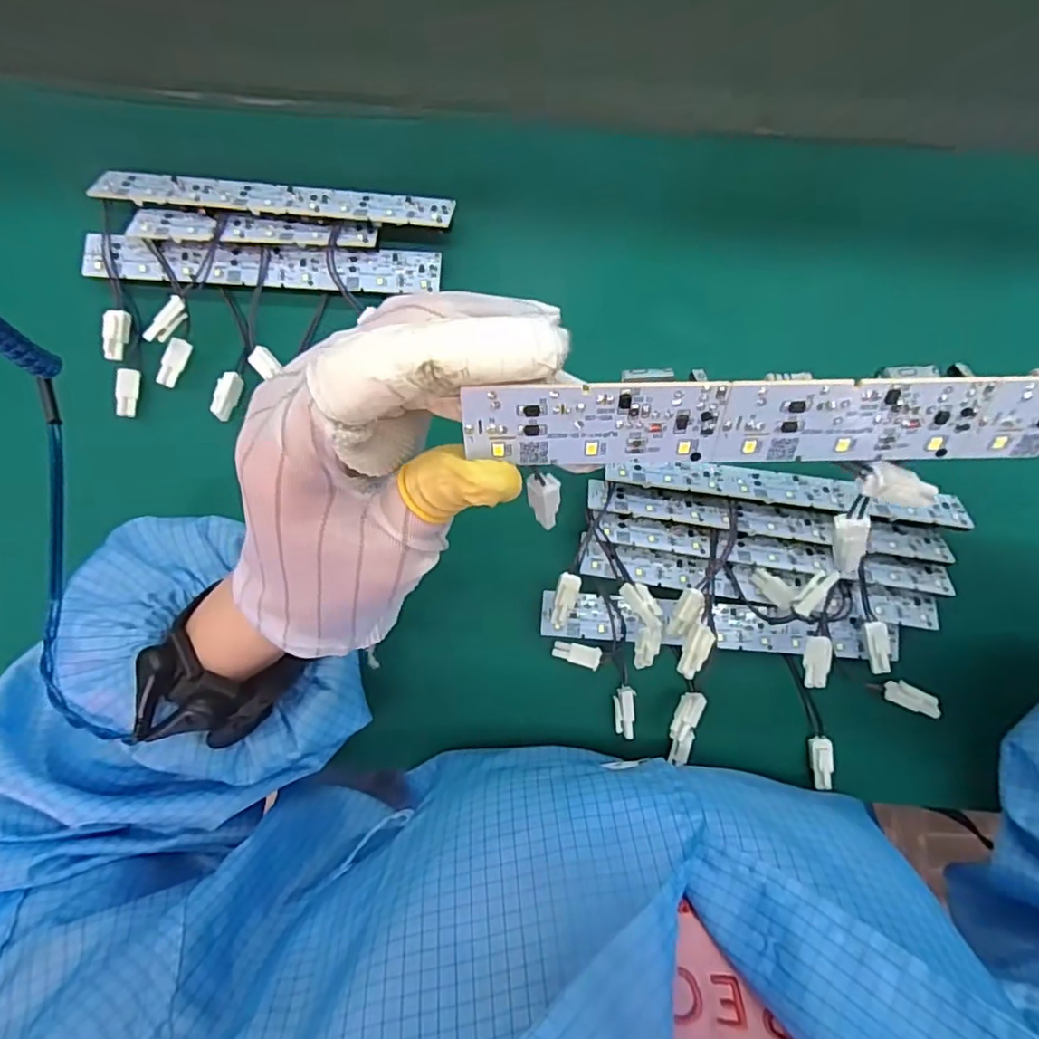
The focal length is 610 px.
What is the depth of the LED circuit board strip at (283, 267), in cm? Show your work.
Endpoints: (82, 256), (442, 274)
Actual size ≈ 19.4 cm
Size in pixels = √((442 - 82)² + (274 - 256)²) = 360 px
Depth = focal length · actual size / size in pixels = 610 · 19.4 / 360 = 32.9 cm
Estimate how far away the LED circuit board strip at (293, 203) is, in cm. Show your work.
Endpoints: (92, 184), (453, 215)
Actual size ≈ 19.2 cm
Size in pixels = √((453 - 92)² + (215 - 184)²) = 362 px
Depth = focal length · actual size / size in pixels = 610 · 19.2 / 362 = 32.4 cm
